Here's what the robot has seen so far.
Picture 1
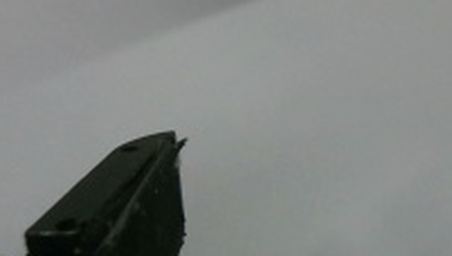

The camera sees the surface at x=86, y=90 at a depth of 192 mm.
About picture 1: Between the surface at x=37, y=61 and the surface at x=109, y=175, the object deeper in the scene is the surface at x=37, y=61.
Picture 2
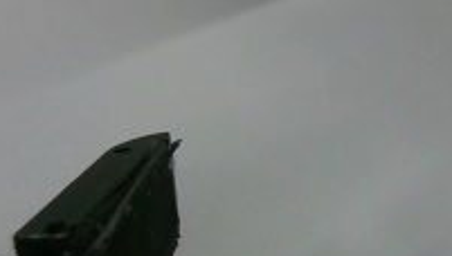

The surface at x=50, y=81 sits 196 mm from the camera.
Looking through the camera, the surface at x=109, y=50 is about 208 mm away.
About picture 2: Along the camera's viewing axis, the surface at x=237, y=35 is 213 mm out.
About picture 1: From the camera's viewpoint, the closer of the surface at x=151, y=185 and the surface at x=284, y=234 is the surface at x=151, y=185.
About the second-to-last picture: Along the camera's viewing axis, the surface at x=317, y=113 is 180 mm out.
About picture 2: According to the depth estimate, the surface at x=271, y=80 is 193 mm from the camera.
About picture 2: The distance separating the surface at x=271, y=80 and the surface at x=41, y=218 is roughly 130 mm.
